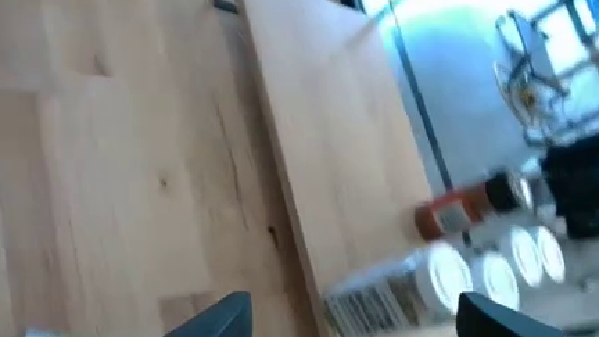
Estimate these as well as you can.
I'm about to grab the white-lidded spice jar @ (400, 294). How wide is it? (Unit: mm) 46
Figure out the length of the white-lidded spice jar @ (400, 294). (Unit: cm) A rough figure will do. 11
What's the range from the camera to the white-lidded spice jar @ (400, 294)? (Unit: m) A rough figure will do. 0.30
